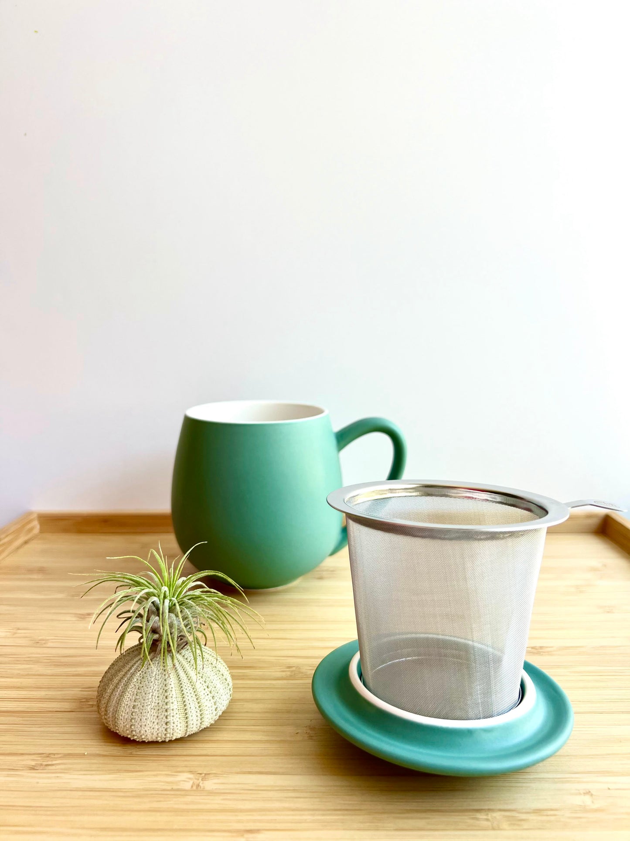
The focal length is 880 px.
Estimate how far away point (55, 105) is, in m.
0.576
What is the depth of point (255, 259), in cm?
58.6
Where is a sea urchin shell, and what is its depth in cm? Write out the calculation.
Position in the image: (164, 694)
Edge pixels: (97, 704), (231, 684)
Apparent size = sqrt((231 - 97)^2 + (704 - 684)^2) = 135 px
True size: about 5.2 cm
Depth = focal length * true size / apparent size = 880 * 5.2 / 135 = 33.9 cm
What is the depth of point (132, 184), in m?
0.581
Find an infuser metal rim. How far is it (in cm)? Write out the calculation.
Position in the image: (472, 488)
Edge pixels: (326, 498), (568, 511)
Apparent size = sqrt((568 - 326)^2 + (511 - 498)^2) = 242 px
True size: about 9.8 cm
Depth = focal length * true size / apparent size = 880 * 9.8 / 242 = 35.6 cm
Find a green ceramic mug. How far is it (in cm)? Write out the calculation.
Position in the image: (263, 488)
Edge pixels: (178, 541), (383, 419)
Apparent size = sqrt((383 - 178)^2 + (541 - 419)^2) = 239 px
True size: about 12.5 cm
Depth = focal length * true size / apparent size = 880 * 12.5 / 239 = 46.0 cm
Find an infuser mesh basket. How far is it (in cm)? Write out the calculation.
Position in the image: (443, 595)
Edge pixels: (436, 483), (453, 717)
Apparent size = sqrt((453 - 436)^2 + (717 - 483)^2) = 235 px
True size: about 8.9 cm
Depth = focal length * true size / apparent size = 880 * 8.9 / 235 = 33.3 cm
